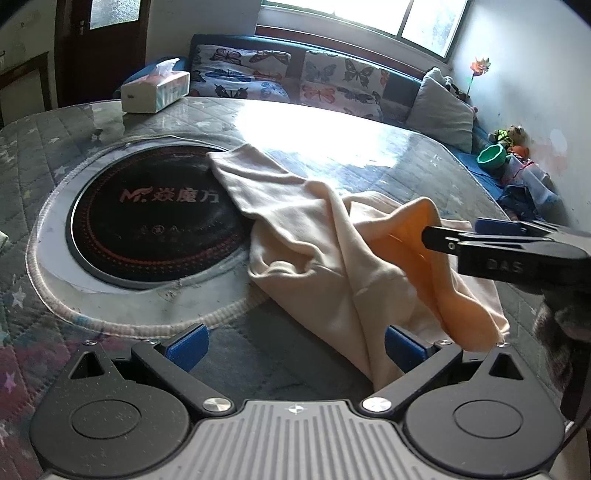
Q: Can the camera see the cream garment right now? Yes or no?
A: yes
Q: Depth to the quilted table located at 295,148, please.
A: 0.387 meters
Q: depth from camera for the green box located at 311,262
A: not in the image
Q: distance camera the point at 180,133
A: 0.357 meters
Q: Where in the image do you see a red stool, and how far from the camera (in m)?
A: no red stool in this image
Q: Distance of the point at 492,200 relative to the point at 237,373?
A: 0.592 meters
